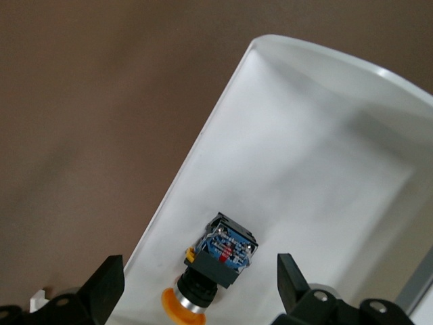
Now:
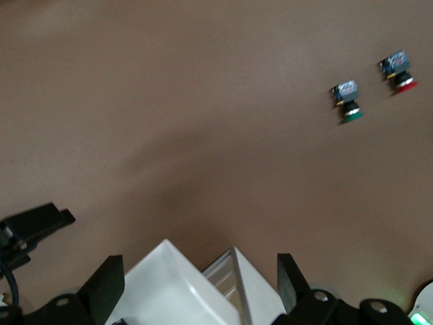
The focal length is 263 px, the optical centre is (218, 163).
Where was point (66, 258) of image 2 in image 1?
[107, 220]
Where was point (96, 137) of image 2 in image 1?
[95, 43]
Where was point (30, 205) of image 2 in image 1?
[39, 164]
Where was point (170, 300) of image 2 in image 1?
[294, 157]
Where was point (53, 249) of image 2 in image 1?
[86, 214]
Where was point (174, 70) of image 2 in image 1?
out of view
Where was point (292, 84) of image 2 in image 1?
out of view
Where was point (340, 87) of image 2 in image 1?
out of view
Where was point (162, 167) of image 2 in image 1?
[193, 55]
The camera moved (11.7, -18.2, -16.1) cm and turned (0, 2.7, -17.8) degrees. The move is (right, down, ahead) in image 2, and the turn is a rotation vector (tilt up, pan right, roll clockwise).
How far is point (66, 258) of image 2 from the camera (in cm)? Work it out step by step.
Match in image 1: (107, 220)
Lens distortion: small
Corrected for the turn = (107, 220) rotated by (0, -2.7, 17.8) degrees = (80, 182)
Shift in y = 182 - 258 = -76 px
Pixels from centre = 182 - 163 = 19 px
Depth = (focal length × move down - pixels from centre × move ahead) / shift = (263 × (-18.2) - 19 × (-16.1)) / (-76) = (-4786.6 - (-305.9)) / (-76) = -4480.7 / (-76) = 59.0 cm
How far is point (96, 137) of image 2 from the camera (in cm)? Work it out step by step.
Match in image 1: (95, 43)
Lens distortion: small
Corrected for the turn = (95, 43) rotated by (0, -2.7, 17.8) degrees = (124, 6)
Shift in y = 6 - 137 = -131 px
Pixels from centre = 6 - 163 = -157 px
Depth = (focal length × move down - pixels from centre × move ahead) / shift = (263 × (-18.2) - (-157) × (-16.1)) / (-131) = (-4786.6 - 2527.7) / (-131) = -7314.3 / (-131) = 55.8 cm
